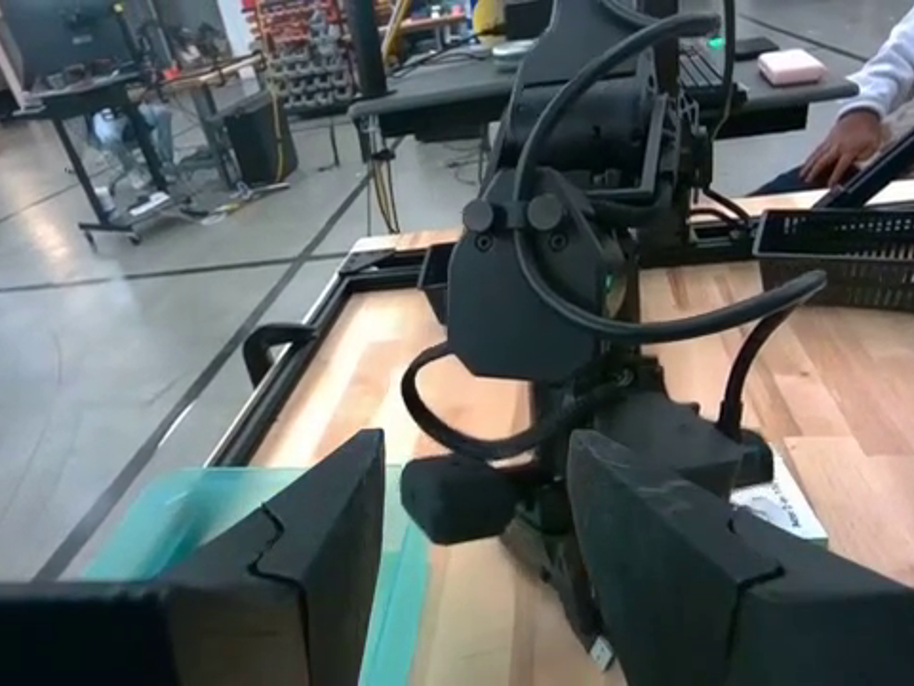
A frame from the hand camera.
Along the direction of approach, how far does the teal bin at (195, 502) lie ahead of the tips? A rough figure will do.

25 centimetres ahead.

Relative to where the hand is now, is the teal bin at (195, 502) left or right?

That's left.

